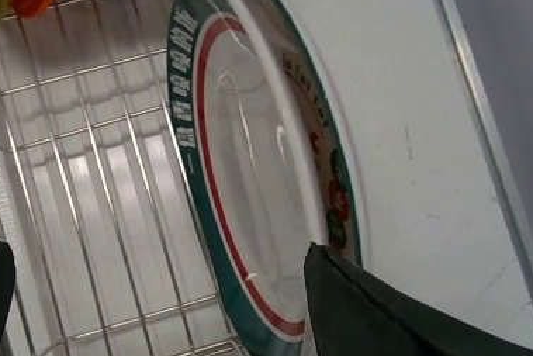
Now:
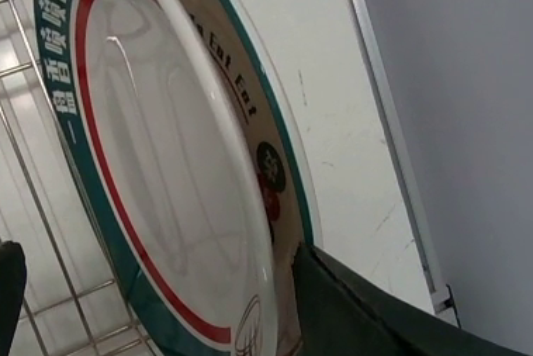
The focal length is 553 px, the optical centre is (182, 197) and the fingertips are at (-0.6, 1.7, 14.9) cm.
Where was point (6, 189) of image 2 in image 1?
[133, 213]
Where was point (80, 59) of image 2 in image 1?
[200, 101]
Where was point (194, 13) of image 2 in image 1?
[283, 49]
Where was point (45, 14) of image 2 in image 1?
[174, 63]
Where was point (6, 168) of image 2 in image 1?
[135, 195]
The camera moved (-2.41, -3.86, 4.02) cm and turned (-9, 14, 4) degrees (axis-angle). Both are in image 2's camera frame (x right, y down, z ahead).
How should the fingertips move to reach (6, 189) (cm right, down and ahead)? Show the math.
Match in image 1: (133, 213)
Lens distortion: small
Corrected for the turn = (133, 213) rotated by (9, -14, -4) degrees = (-12, 132)
Parallax in y = 132 - 189 = -57 px
Pixels from centre = 132 - 197 = -65 px
Depth = (focal length * move down - pixels from centre * move ahead) / parallax = (553 * (-3.86) - (-65) * 4.02) / (-57) = (-2134.58 - (-261.3)) / (-57) = -1873.28 / (-57) = 32.9 cm
Right of the camera = (x - centre x) * depth / focal length = (6 - 182) * 32.9 / 553 = -10.5 cm
Down from the camera = (y - centre y) * depth / focal length = (189 - 197) * 32.9 / 553 = -0.5 cm
Offset = (right, down, depth) - fingertips = (-10.5, -0.5, 32.9) - (-0.6, 1.7, 14.9) = (-9.9, -2.2, 18.0) cm
Between the fingers? no
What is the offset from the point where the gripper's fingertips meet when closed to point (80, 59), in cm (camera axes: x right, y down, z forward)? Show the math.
Match in image 1: (200, 101)
Lens distortion: small
Corrected for the turn = (200, 101) rotated by (9, -14, -4) degrees = (50, 8)
Parallax in y = 8 - 59 = -51 px
Pixels from centre = 8 - 197 = -189 px
Depth = (focal length * move down - pixels from centre * move ahead) / parallax = (553 * (-3.86) - (-189) * 4.02) / (-51) = (-2134.58 - (-759.78)) / (-51) = -1374.8 / (-51) = 27.0 cm
Right of the camera = (x - centre x) * depth / focal length = (80 - 182) * 27.0 / 553 = -5.0 cm
Down from the camera = (y - centre y) * depth / focal length = (59 - 197) * 27.0 / 553 = -6.7 cm
Offset = (right, down, depth) - fingertips = (-5.0, -6.7, 27.0) - (-0.6, 1.7, 14.9) = (-4.4, -8.4, 12.1) cm
Between the fingers? no
